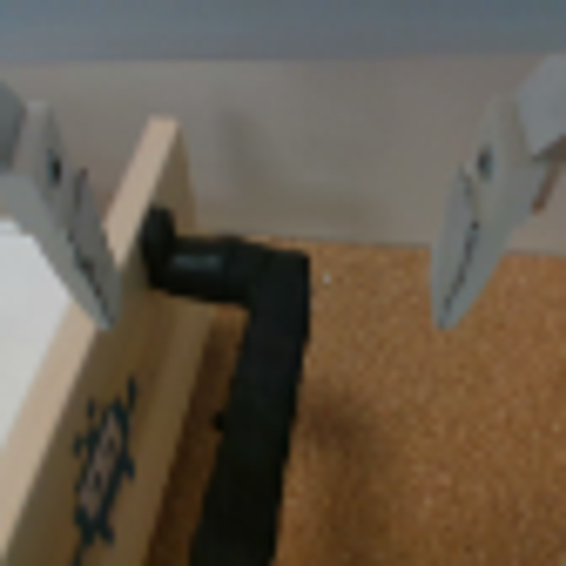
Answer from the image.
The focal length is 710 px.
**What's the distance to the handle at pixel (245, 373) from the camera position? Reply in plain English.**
The handle at pixel (245, 373) sits about 28.4 centimetres away.

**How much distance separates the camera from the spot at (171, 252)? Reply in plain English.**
That's 32.6 centimetres.

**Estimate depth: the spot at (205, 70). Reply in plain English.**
I'd say 42.9 centimetres.

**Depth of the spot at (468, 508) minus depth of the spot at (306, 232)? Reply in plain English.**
Close to -12.5 centimetres.

